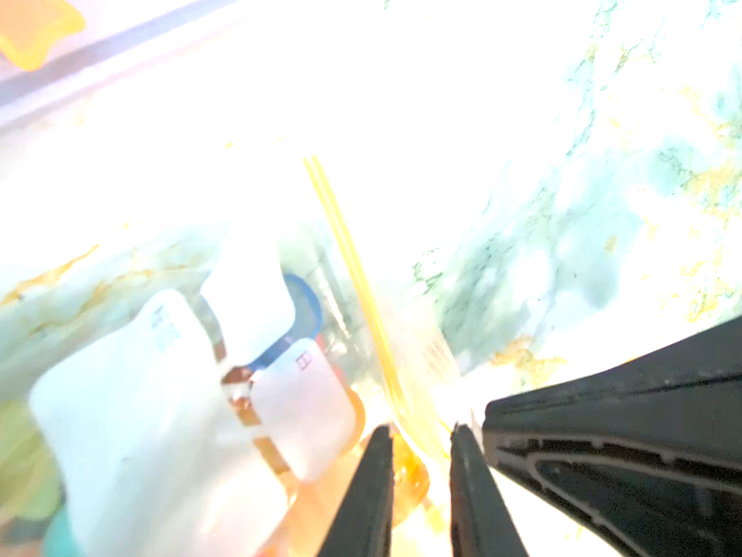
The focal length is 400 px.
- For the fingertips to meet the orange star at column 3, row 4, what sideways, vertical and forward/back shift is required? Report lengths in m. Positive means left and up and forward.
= [0.078, 0.087, 0.024]
